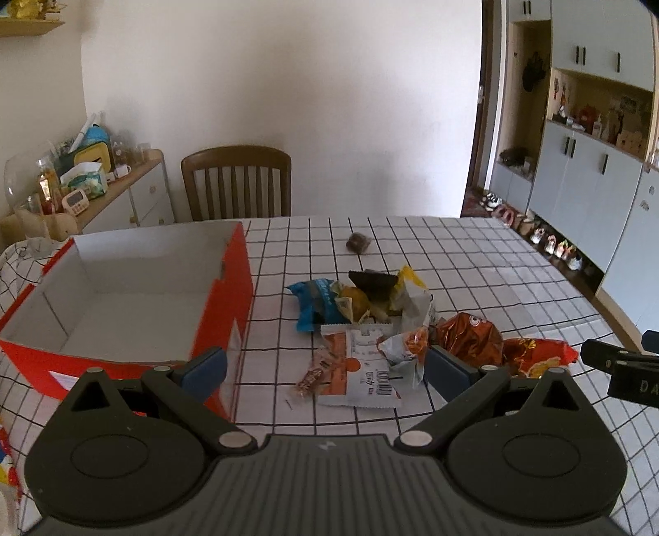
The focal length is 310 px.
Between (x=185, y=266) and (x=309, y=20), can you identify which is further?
(x=309, y=20)

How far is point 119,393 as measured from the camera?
0.223 feet

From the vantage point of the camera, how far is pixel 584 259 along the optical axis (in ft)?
5.316

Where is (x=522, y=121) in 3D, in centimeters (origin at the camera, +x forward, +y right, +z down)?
(220.8, 185.5, -144.8)

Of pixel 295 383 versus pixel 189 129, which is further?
pixel 189 129

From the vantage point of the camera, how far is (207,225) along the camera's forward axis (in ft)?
1.107

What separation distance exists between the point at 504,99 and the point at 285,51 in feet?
7.657

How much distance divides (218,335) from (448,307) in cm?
27.8

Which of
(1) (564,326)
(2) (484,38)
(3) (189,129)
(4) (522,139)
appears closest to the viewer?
(1) (564,326)

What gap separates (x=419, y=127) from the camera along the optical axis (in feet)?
3.420

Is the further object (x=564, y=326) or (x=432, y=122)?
(x=432, y=122)

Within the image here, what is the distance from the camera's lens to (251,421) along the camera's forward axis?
248mm

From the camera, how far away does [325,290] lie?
35.4 cm

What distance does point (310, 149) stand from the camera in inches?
42.09

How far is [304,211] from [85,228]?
0.824 metres

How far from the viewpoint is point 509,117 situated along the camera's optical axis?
223.2 centimetres

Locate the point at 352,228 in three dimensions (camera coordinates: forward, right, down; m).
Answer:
(0.540, 0.047, -0.081)

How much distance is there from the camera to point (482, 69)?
2.110 m

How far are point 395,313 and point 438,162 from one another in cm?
99.3

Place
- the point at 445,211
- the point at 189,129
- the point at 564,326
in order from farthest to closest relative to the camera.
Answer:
the point at 445,211, the point at 189,129, the point at 564,326

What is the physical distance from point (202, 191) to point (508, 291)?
1.072m

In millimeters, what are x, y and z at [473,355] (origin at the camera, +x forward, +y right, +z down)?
(256, 136, 74)

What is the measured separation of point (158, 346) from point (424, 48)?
1189mm
